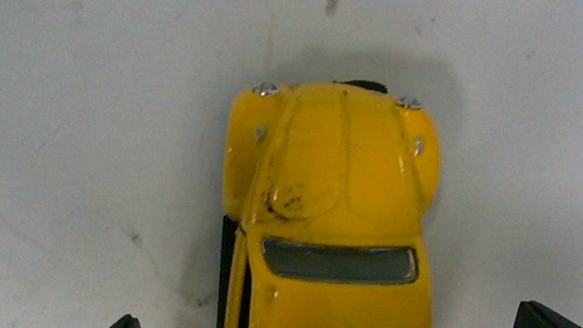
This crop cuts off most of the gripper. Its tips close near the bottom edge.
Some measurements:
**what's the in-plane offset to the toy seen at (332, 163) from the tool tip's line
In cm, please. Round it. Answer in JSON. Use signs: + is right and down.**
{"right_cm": 0, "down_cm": -3}

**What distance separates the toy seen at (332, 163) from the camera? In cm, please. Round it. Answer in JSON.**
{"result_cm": 9}

